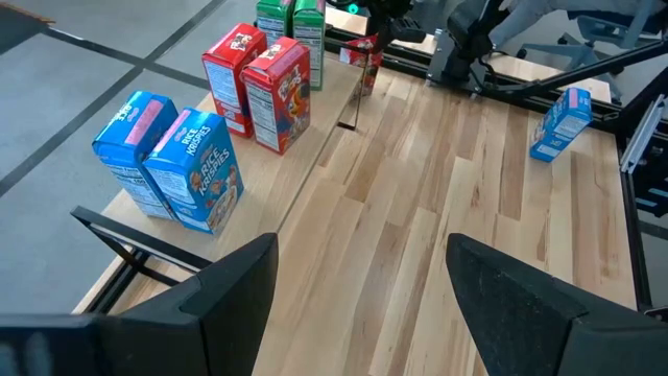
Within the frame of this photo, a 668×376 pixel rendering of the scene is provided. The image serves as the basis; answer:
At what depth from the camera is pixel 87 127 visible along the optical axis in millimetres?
1693

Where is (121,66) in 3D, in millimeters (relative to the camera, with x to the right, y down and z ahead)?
(-1264, -733, 1971)

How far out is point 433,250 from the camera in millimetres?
552

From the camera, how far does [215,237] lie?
37.7cm

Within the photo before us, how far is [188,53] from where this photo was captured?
6.819 ft

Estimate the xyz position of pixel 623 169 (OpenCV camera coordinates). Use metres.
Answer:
(0.579, -0.043, 0.673)

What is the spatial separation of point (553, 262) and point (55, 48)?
270.0 cm

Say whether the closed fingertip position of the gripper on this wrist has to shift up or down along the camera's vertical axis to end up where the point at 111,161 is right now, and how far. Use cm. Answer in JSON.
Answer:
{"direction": "up", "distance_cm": 4.6}

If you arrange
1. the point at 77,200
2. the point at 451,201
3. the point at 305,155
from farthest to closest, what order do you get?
the point at 77,200
the point at 451,201
the point at 305,155

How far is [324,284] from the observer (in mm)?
509

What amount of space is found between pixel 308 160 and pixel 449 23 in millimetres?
474

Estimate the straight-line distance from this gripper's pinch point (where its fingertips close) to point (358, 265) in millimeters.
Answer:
431

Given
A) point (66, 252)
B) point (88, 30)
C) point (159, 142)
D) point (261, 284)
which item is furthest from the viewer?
point (88, 30)

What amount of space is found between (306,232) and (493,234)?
1.039 feet

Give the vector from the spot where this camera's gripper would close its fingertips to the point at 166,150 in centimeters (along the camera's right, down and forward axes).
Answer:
(-15.5, -5.3, 17.7)

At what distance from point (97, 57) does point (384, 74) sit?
202.4 centimetres

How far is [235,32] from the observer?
38.3 cm

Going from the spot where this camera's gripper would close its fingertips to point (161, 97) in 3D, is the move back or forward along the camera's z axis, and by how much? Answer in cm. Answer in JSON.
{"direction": "forward", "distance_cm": 21.3}

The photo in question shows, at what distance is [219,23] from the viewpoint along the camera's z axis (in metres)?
2.28

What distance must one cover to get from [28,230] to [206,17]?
1.69m

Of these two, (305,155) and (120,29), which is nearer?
(305,155)

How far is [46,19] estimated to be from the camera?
7.098ft

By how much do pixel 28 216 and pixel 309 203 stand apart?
4.910 feet

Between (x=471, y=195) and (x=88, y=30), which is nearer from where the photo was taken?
(x=471, y=195)

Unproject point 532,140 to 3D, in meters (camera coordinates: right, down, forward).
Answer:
(0.407, -0.104, 0.695)

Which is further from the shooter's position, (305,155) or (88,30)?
(88,30)

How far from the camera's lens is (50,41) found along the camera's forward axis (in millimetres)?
2050
